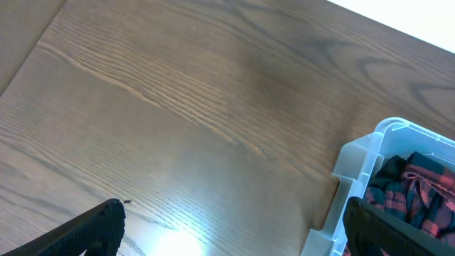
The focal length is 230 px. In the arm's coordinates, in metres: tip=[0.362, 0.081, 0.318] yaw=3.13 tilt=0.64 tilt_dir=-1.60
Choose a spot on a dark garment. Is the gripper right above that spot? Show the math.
Dark garment: at (411, 187)
Going straight down, the gripper lands at: (224, 180)
Gap right in the image ≈ 0.270 m
Gap up in the image ≈ -0.004 m
Image right, in the arm's axes = (cos(yaw), sin(yaw)) = (cos(3.13), sin(3.13)) = (-1.000, 0.012)
Image up, in the arm's axes = (-sin(yaw), cos(yaw)) = (-0.012, -1.000)
Move = gap right × image right + gap up × image up = 0.270 × (-1.000, 0.012) + (-0.004) × (-0.012, -1.000) = (-0.270, 0.007) m
Target = tip + move = (0.362, 0.081) + (-0.270, 0.007) = (0.092, 0.088) m
Length of the move = √((-0.270)² + 0.007²) = 0.270 m
Lined up (within 0.02 m)? 0.270 ≥ 0.02, so no
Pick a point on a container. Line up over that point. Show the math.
Container: at (400, 138)
Going straight down, the gripper lands at: (224, 180)
Gap right in the image ≈ 0.248 m
Gap up in the image ≈ 0.065 m
Image right, in the arm's axes = (cos(yaw), sin(yaw)) = (cos(3.13), sin(3.13)) = (-1.000, 0.012)
Image up, in the arm's axes = (-sin(yaw), cos(yaw)) = (-0.012, -1.000)
Move = gap right × image right + gap up × image up = 0.248 × (-1.000, 0.012) + 0.065 × (-0.012, -1.000) = (-0.249, -0.062) m
Target = tip + move = (0.362, 0.081) + (-0.249, -0.062) = (0.113, 0.019) m
Length of the move = √((-0.249)² + (-0.062)²) = 0.257 m
Already lined up (within 0.02 m)? 0.257 ≥ 0.02, so no
